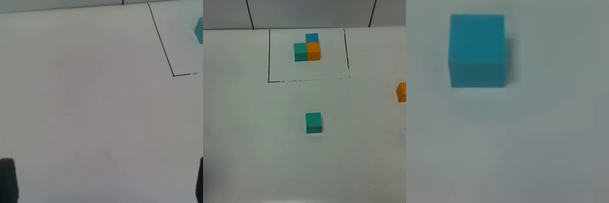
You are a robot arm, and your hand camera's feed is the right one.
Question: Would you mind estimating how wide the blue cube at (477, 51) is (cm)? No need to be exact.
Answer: 4 centimetres

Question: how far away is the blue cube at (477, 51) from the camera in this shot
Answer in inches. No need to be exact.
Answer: 15 inches

